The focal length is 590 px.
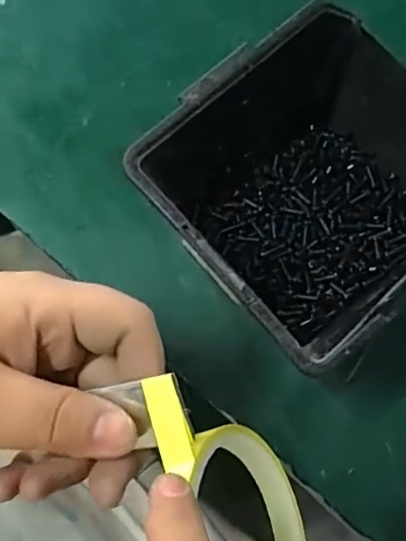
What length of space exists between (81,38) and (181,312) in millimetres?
158

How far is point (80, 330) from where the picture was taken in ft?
0.658

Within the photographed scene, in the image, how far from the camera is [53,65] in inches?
12.57

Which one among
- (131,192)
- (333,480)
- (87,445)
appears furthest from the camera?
(131,192)

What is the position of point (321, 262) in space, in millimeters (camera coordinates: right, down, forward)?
(56, -3, 280)

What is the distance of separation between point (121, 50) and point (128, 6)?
2.9 centimetres

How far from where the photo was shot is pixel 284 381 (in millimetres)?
276

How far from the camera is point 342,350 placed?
0.708 feet

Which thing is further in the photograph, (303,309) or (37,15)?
(37,15)

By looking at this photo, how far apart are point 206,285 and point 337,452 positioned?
0.102 metres

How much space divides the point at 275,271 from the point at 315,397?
63 mm

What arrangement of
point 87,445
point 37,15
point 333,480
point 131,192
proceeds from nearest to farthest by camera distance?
point 87,445 < point 333,480 < point 131,192 < point 37,15

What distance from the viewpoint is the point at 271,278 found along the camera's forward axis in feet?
0.919

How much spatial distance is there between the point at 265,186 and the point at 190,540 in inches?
7.10

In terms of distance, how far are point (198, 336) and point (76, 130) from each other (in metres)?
0.124

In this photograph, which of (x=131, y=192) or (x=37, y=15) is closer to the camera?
(x=131, y=192)

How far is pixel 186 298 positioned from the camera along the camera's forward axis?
0.289 m

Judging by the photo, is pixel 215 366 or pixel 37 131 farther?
pixel 37 131

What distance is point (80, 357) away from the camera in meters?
0.212

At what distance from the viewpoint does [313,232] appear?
0.937ft

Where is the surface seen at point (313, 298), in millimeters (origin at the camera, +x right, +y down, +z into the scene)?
(52, 13, 276)

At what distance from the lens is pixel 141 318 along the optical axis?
0.666 ft

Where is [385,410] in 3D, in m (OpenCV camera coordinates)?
(0.087, 0.067, 0.273)
